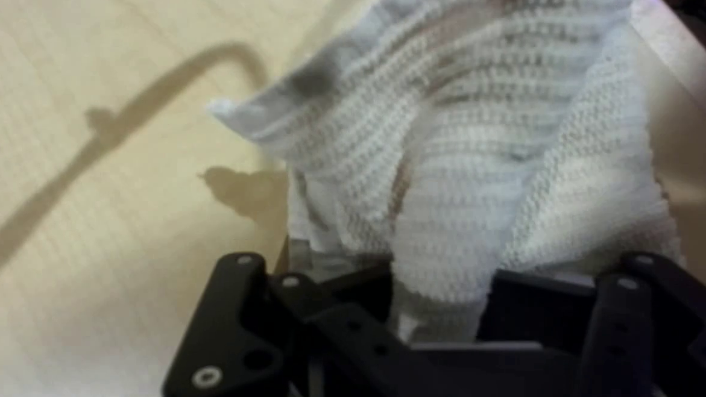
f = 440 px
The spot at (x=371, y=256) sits 14 cm from the camera.
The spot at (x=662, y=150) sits 16 cm from the camera.
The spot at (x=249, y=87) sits 17 cm from the camera.
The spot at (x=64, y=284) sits 15 cm from the camera.
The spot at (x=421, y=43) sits 13 cm from the camera.
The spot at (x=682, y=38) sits 17 cm from the camera.
